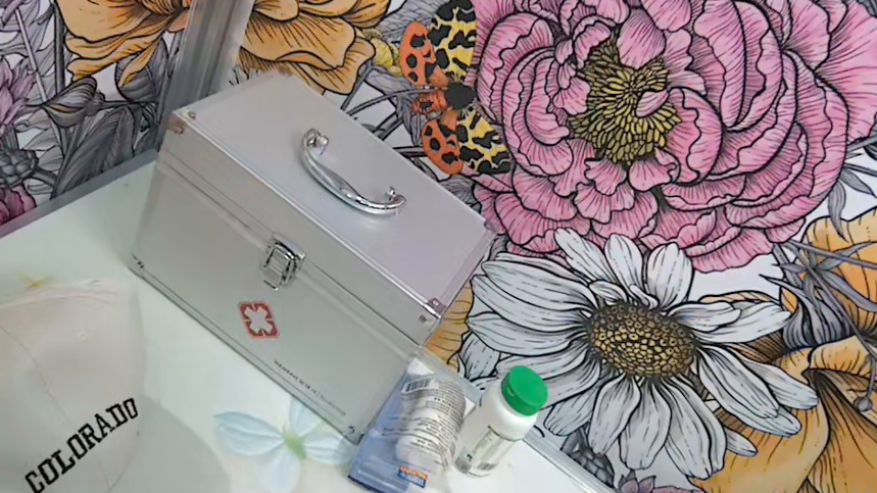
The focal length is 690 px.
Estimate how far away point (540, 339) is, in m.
0.73
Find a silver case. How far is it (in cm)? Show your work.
Location: (252, 236)
Edges: (165, 135), (427, 336)
Apparent size = √((427 - 165)² + (336 - 135)²) = 330 px
Physical size ≈ 24.9 cm
Depth = focal length × physical size / apparent size = 690 × 24.9 / 330 = 52.1 cm
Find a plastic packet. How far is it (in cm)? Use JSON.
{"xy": [401, 461], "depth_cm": 59.2}
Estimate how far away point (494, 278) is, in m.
0.72
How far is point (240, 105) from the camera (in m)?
0.57
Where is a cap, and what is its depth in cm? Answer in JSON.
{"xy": [20, 491], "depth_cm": 42.1}
